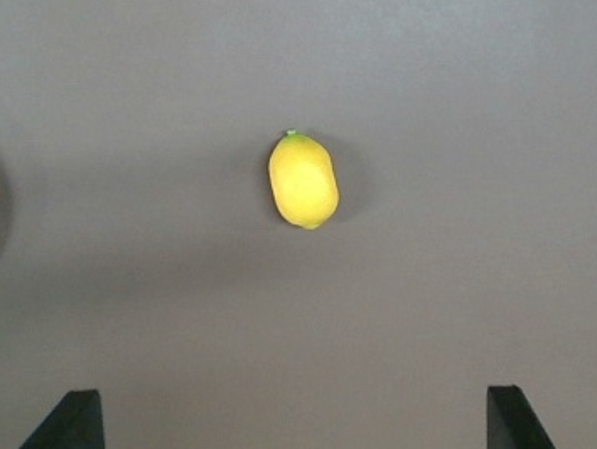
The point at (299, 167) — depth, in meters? The depth is 0.590 m.
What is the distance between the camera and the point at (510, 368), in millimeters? About 690 mm from the camera.
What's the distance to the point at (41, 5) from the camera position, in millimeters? It's 617 mm away.
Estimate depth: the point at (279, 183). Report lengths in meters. It's about 0.601 m away.
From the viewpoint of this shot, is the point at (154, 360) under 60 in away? yes
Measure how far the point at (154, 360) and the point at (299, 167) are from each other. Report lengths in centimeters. It's about 26.9 cm.
